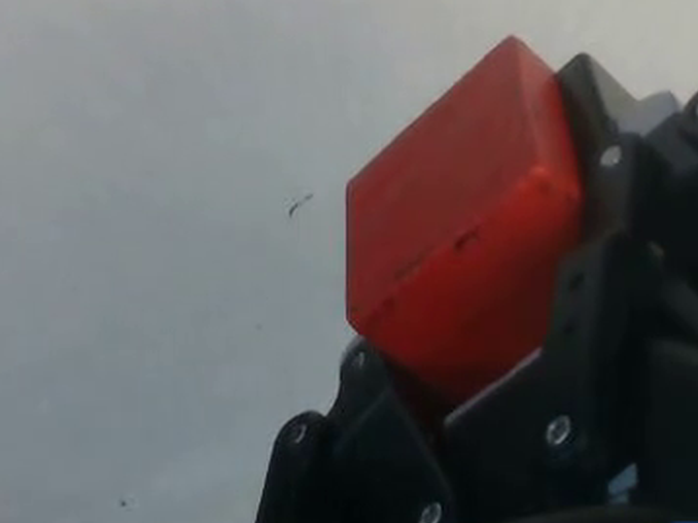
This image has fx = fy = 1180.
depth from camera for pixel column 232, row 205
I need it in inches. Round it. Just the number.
21
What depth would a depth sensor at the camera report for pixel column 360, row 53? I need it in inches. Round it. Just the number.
19
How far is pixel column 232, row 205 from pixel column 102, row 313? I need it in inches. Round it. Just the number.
4
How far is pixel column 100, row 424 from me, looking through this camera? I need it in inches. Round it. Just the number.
24
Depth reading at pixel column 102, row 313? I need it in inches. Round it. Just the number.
22
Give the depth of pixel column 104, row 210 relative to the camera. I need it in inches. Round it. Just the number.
21
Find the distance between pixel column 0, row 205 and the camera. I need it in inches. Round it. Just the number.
21
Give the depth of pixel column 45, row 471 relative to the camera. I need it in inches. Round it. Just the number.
25
